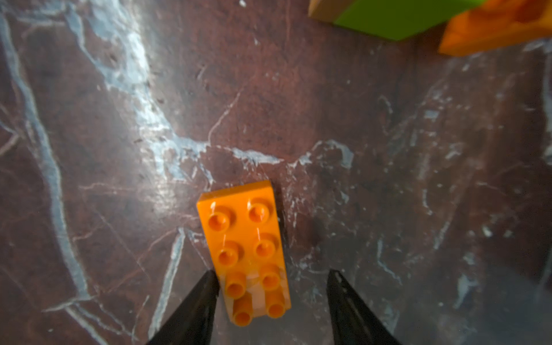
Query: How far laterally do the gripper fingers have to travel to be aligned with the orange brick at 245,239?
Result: left 1.2 centimetres
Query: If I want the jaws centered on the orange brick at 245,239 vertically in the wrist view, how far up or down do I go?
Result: up 2.6 centimetres
